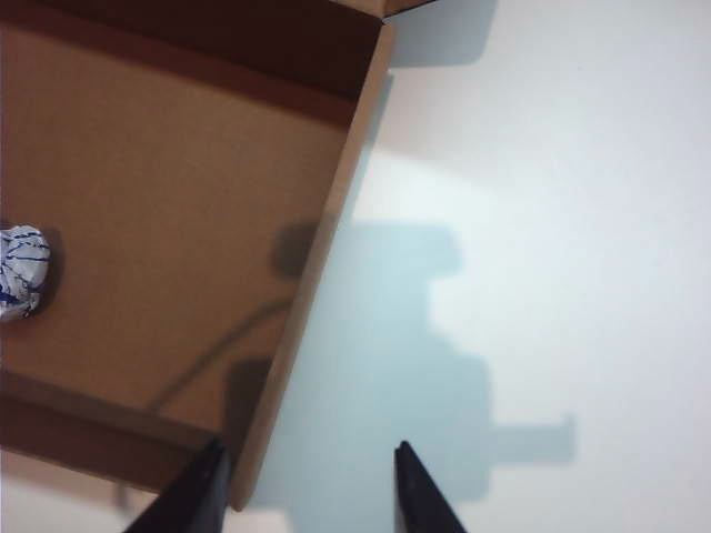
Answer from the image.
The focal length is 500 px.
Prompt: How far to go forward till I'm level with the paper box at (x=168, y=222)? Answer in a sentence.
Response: Along where the gripper points, the separation between its tips and the paper box at (x=168, y=222) is 147 mm.

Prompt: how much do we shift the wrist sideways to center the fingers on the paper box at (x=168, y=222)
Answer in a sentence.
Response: To be in line with the paper box at (x=168, y=222), the fingertips should slide 84 mm to the left.

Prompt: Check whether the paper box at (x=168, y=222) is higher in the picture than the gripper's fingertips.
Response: Yes.

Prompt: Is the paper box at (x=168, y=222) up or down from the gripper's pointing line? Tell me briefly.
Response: Go down.

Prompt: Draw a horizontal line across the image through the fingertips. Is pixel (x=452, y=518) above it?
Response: No.

